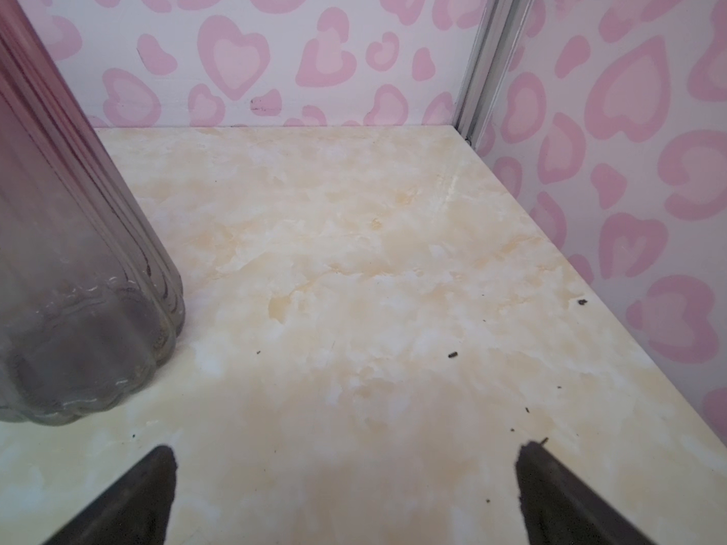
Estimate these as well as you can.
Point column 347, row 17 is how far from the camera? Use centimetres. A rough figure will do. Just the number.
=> 36
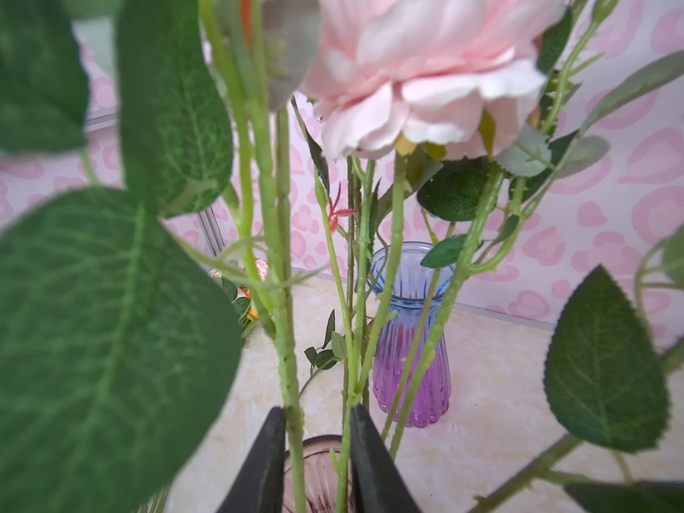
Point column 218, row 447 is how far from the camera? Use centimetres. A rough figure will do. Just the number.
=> 39
